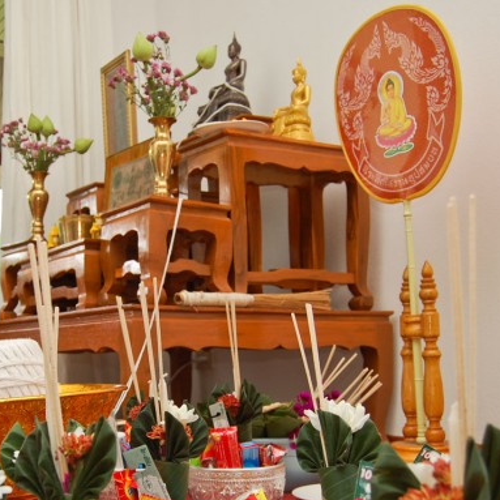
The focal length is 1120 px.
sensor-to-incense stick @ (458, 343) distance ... 82.8 cm.
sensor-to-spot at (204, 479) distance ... 149.6 cm.
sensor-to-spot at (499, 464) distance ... 83.4 cm.
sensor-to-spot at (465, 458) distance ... 82.9 cm.
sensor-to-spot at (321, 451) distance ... 120.4 cm.
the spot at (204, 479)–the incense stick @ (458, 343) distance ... 71.5 cm.
